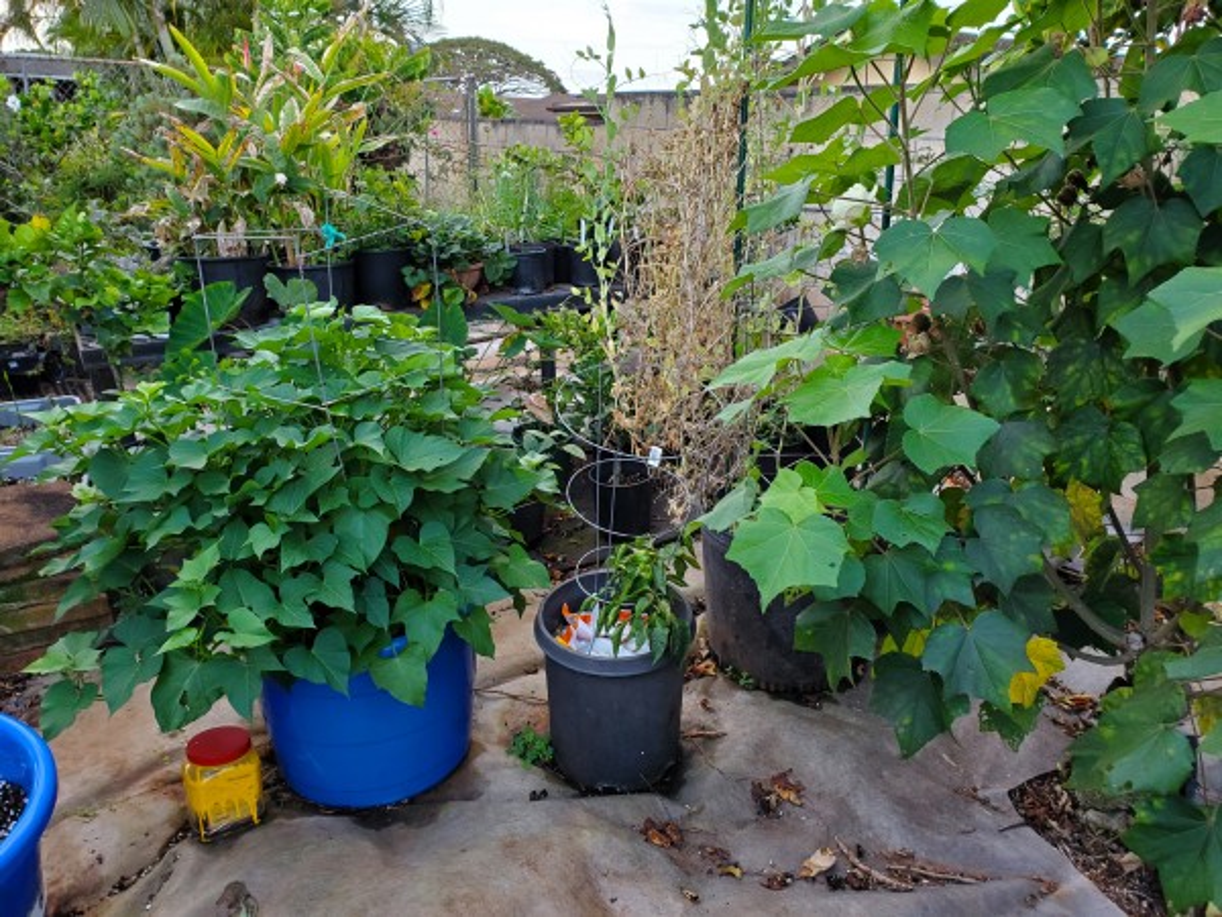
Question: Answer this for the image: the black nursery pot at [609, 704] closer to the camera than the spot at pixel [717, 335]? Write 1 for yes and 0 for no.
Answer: 1

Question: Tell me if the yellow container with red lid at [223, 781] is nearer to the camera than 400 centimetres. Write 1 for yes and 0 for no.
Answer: 1

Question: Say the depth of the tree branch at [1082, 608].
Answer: The z-distance from the camera to the tree branch at [1082, 608] is 201.3 centimetres.

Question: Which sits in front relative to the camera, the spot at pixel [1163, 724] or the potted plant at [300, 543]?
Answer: Checking the spot at pixel [1163, 724] against the potted plant at [300, 543], the one with less depth is the spot at pixel [1163, 724].

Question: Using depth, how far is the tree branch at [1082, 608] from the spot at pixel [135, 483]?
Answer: The tree branch at [1082, 608] and the spot at pixel [135, 483] sit about 163.4 centimetres from each other.

